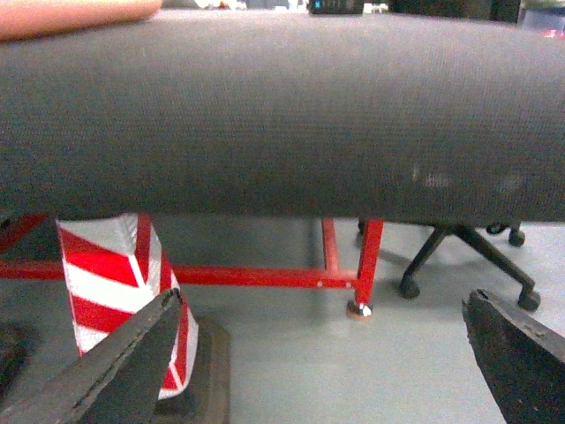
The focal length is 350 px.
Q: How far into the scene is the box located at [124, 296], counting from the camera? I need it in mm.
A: 632 mm.
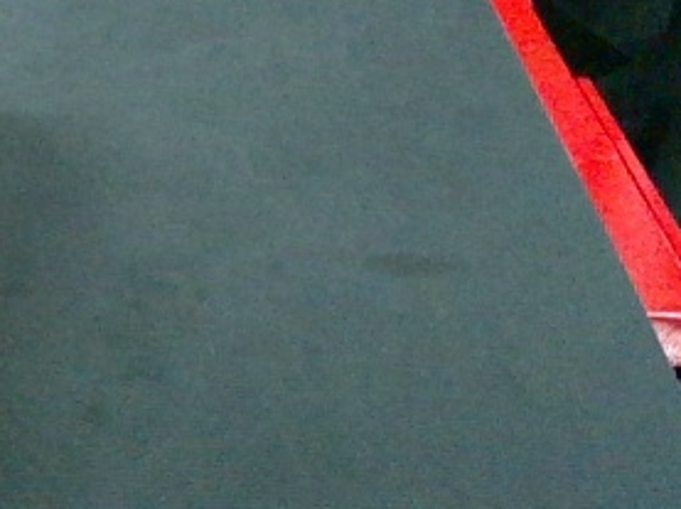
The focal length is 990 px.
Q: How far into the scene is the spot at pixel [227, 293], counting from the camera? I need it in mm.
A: 439 mm.
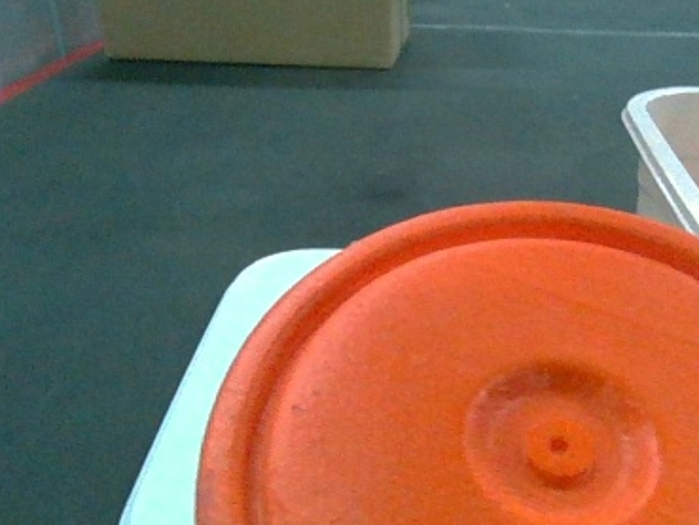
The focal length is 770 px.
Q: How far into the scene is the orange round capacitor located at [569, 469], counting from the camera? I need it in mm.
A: 62 mm.
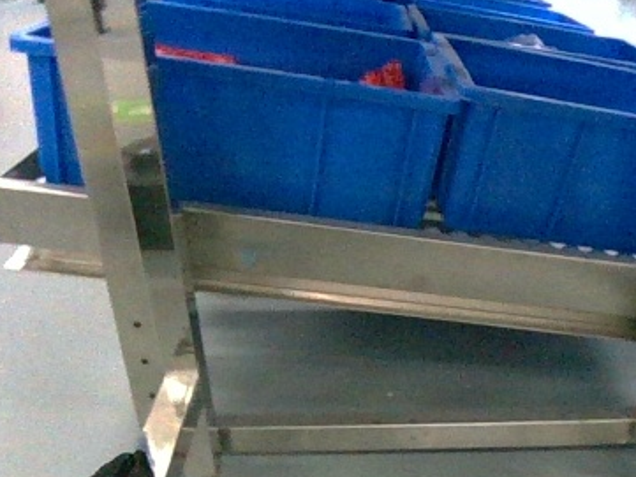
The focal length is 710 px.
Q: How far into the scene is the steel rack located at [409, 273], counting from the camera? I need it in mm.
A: 830 mm.
